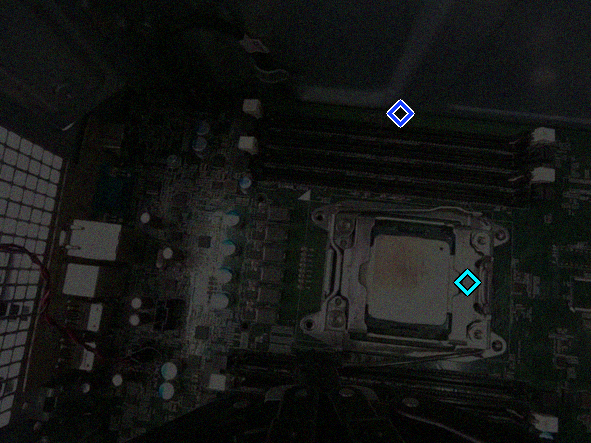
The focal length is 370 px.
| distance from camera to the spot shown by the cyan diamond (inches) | 7.0 |
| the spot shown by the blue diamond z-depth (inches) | 7.8 |
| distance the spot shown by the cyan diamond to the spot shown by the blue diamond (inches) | 3.8 |
